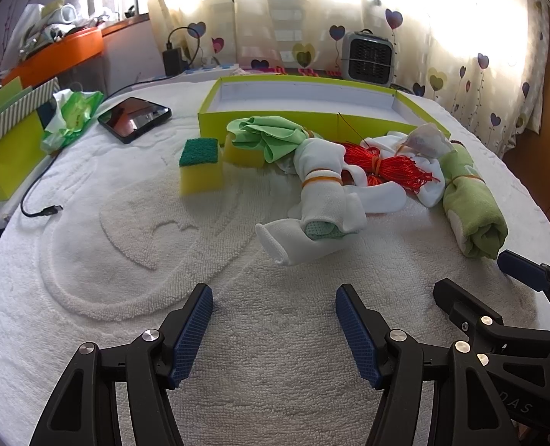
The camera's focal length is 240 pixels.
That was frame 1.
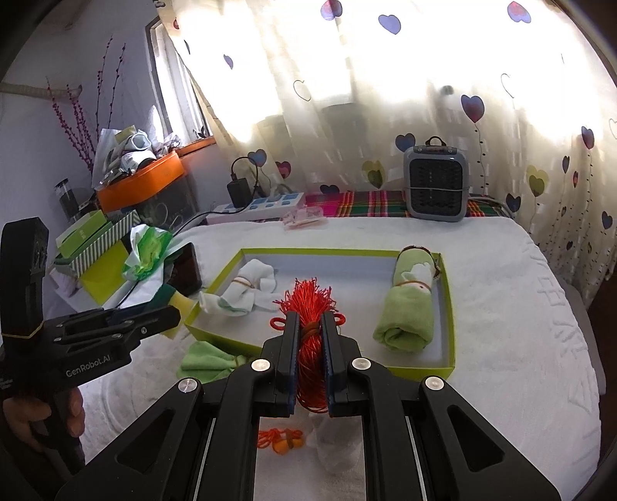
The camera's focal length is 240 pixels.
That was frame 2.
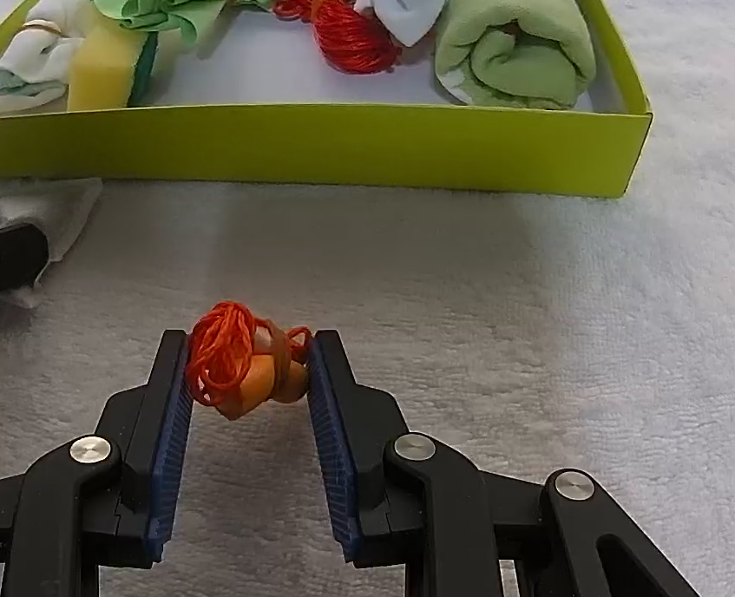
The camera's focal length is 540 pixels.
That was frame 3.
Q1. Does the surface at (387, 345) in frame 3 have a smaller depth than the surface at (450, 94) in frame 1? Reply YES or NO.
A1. YES

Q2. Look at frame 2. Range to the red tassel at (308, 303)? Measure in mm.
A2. About 132 mm

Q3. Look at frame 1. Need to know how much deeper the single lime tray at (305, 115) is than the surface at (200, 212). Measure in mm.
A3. About 34 mm

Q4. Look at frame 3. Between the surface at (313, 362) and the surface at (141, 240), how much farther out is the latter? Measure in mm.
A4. About 53 mm

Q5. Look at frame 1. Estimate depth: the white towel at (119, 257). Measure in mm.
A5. About 130 mm

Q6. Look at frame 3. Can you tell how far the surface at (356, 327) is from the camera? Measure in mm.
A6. About 141 mm

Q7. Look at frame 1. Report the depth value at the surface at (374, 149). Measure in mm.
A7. About 185 mm

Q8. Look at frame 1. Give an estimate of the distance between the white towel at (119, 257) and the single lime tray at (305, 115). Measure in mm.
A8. About 186 mm

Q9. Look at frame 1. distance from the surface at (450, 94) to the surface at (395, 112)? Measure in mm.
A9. About 503 mm

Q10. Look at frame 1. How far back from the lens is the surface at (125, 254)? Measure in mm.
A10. About 132 mm

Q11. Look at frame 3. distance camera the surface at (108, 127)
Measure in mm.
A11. About 148 mm

